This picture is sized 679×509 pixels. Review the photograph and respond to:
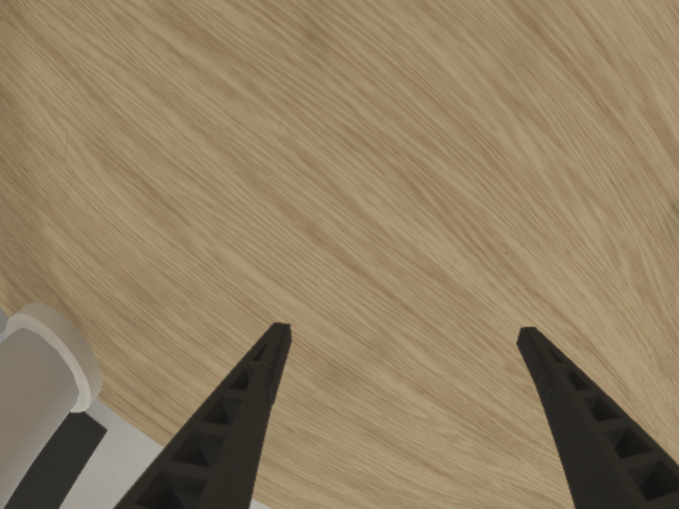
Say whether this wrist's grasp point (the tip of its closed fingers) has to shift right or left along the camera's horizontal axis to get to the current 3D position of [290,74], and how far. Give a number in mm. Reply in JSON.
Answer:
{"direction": "left", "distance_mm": 45}

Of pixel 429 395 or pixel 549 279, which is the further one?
pixel 429 395

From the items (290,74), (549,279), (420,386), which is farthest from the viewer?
(420,386)

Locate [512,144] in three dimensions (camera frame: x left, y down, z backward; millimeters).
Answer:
(-77, -49, -157)

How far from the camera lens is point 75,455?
1.203 meters

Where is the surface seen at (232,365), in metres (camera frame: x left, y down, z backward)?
(0.065, 0.066, -0.221)

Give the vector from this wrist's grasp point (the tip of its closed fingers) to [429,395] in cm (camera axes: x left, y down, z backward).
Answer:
(-2.9, 5.6, -8.7)

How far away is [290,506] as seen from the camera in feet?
0.925

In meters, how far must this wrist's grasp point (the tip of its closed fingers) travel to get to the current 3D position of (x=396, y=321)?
0.069

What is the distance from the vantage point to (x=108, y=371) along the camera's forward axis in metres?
0.240

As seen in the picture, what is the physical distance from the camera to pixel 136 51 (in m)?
0.155

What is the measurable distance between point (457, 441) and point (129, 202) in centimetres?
24.8

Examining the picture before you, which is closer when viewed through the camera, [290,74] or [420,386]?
[290,74]

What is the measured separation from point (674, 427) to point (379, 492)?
0.259 m

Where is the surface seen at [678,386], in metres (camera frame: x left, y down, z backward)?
(-0.254, 0.102, -0.202)

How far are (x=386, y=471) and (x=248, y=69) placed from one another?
0.266m

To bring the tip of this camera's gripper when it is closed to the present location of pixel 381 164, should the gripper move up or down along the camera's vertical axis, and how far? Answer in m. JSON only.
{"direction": "up", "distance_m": 0.067}

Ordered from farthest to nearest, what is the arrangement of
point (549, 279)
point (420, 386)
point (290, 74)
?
point (420, 386), point (549, 279), point (290, 74)

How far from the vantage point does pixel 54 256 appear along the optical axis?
0.207 m

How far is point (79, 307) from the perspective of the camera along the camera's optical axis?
220 millimetres

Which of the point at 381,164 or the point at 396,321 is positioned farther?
the point at 396,321

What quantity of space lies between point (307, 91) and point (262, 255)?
81mm

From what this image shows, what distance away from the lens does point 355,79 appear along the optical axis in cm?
15.4

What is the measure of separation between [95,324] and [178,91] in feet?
0.533

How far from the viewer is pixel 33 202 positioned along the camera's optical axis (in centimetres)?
19.4

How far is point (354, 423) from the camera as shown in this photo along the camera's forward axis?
9.08 inches

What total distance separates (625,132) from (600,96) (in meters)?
0.023
